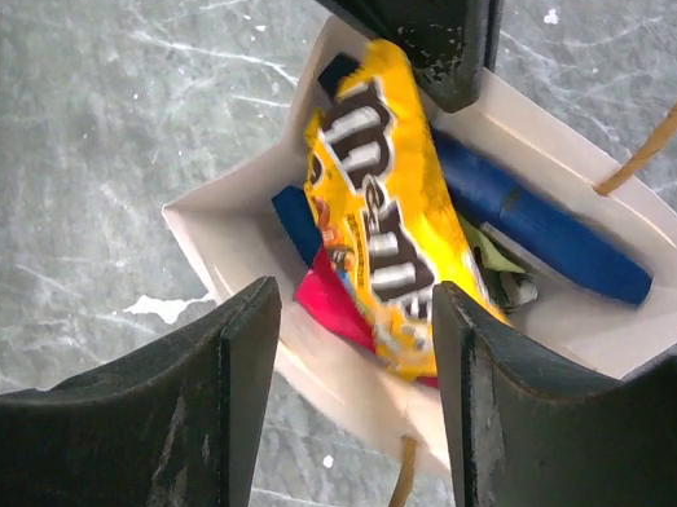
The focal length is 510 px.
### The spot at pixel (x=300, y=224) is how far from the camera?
Estimated at 20.6 cm.

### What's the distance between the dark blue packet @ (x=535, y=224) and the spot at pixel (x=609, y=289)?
They're about 3.2 cm apart.

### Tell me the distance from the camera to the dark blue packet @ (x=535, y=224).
Roughly 17.0 cm.

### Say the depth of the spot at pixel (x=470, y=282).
Close to 16.8 cm.

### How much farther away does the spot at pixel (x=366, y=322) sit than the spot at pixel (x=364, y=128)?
Around 3.5 cm, I think.

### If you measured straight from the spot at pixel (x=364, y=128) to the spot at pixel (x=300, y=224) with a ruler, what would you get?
I get 6.1 cm.

